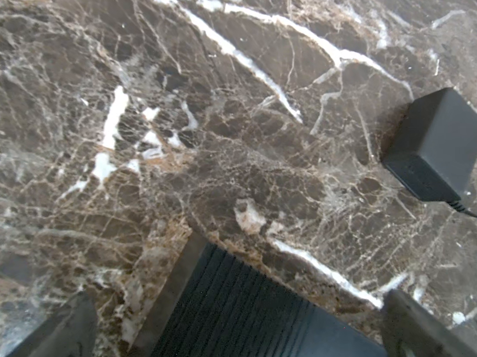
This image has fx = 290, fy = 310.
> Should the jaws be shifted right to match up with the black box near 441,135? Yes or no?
Yes.
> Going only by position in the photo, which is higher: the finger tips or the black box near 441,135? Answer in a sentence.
In the photo, the black box near 441,135 appears higher than the finger tips.
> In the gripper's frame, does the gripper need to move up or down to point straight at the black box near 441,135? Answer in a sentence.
To aim directly at the black box near 441,135, the end effector must shift, in its own frame, up.
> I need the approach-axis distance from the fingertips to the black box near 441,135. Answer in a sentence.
To be level with the black box near 441,135, the gripper must still advance 7.5 cm.
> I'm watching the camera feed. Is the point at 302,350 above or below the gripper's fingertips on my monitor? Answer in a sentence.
In the picture, the point at 302,350 is below the gripper's fingertips.
